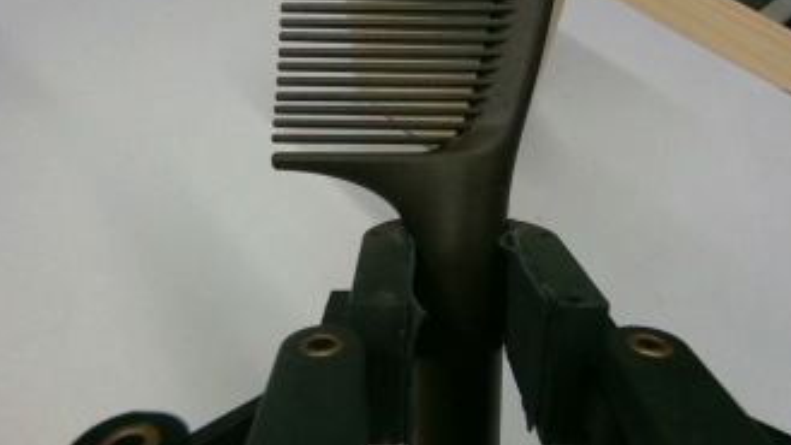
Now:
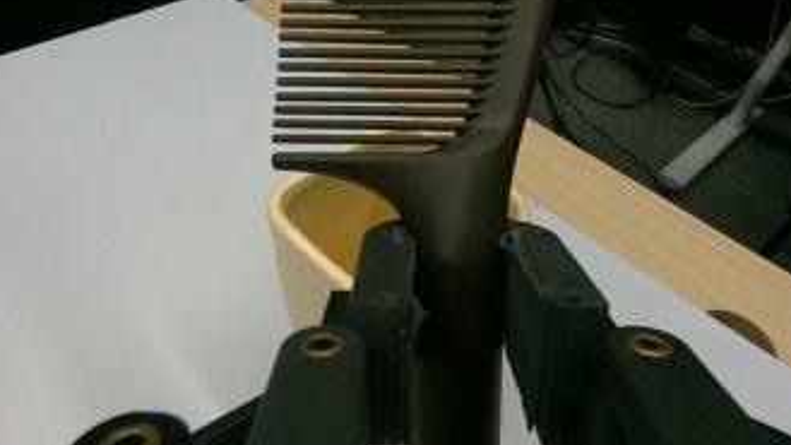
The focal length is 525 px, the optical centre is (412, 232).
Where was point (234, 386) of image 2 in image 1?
hidden
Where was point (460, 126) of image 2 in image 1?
moved
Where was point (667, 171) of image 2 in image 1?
hidden
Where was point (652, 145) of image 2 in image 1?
hidden
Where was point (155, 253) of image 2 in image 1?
[215, 16]
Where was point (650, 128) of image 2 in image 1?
hidden
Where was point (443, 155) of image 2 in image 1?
moved
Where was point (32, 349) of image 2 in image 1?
[112, 88]
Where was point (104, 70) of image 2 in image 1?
out of view
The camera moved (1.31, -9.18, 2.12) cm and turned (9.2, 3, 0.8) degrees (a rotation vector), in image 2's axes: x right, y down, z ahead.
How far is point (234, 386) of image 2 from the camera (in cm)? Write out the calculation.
Match in image 1: hidden, so can't triangulate
Estimated depth ≈ 26.1 cm
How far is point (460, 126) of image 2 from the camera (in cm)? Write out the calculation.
Match in image 1: it moved, so can't triangulate
Estimated depth ≈ 9.7 cm
